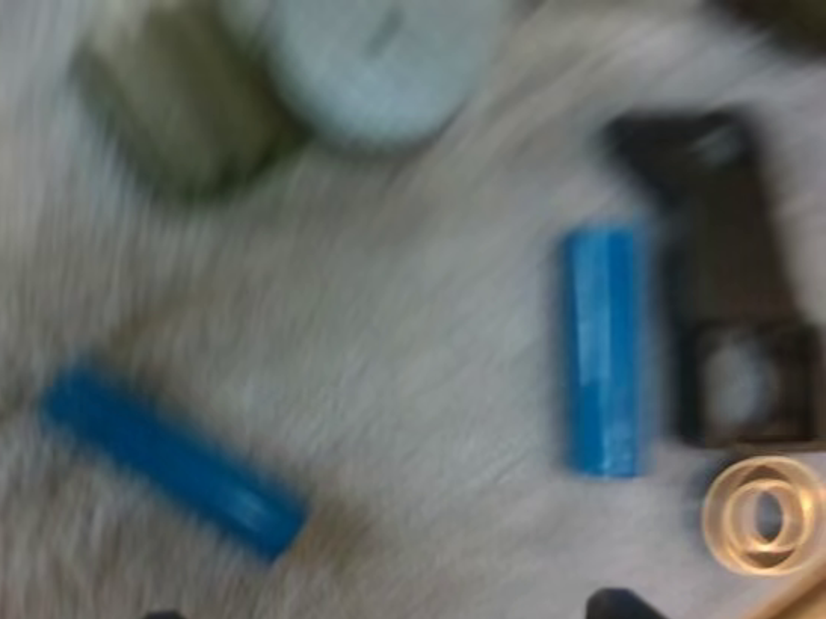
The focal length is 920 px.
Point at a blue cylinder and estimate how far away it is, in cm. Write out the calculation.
Position in the image: (603, 272)
Edge pixels: (601, 225), (608, 476)
Size in the image = sqrt((608 - 601)^2 + (476 - 225)^2) = 251 px
Real size: about 6.1 cm
Distance = focal length * real size / size in the image = 920 * 6.1 / 251 = 22.4 cm
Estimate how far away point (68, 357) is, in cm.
21.5
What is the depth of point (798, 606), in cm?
24.2
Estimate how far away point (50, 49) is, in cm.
21.7
